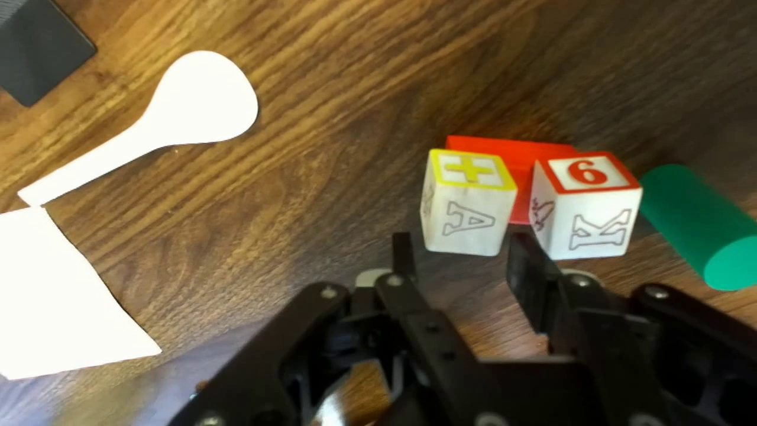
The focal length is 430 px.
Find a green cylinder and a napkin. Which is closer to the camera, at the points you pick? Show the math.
Green cylinder: pixel (704, 225), depth ~ 17.5 cm
Napkin: pixel (60, 296), depth ~ 26.8 cm
Depths: 17.5 < 26.8
Answer: green cylinder
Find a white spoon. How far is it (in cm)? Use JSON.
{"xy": [204, 100], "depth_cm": 18.7}
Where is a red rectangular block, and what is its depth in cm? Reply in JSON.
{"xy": [514, 155], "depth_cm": 18.9}
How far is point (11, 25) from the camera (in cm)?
17.9
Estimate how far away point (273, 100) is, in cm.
19.6
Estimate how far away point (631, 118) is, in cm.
19.7
